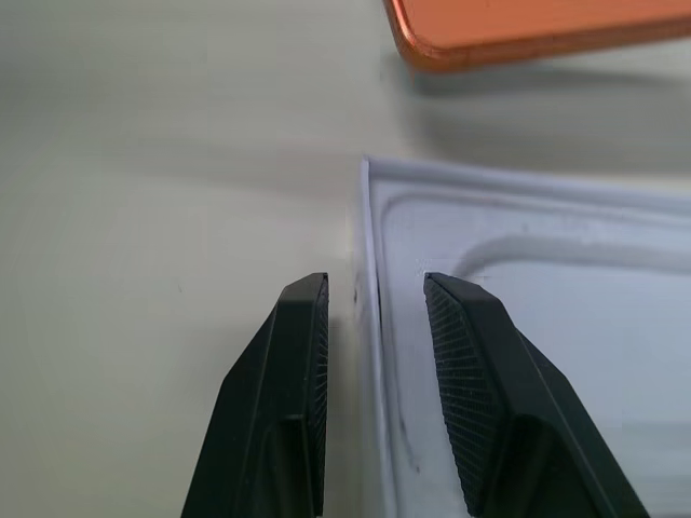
(1) What's the range from the camera to the point at <629, 220>?
Solution: about 0.139 m
(2) What's the range from the camera to the point at <420, 461>?
Solution: about 0.085 m
(3) What's the range from the camera to the point at <496, 190>?
Solution: about 0.124 m
(4) What's the range from the camera to the point at <479, 55>?
Solution: about 0.124 m
(5) What's the range from the camera to the point at <452, 434>?
Solution: about 0.076 m
(6) What's the range from the camera to the point at <303, 323>?
Solution: about 0.073 m
